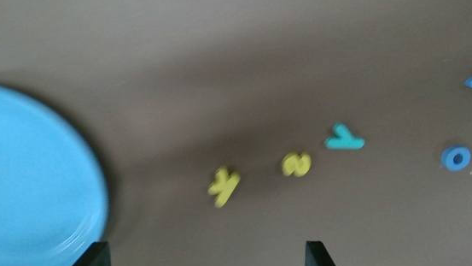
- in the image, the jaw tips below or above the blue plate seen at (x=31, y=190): below
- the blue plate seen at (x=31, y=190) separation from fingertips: 21.5 cm
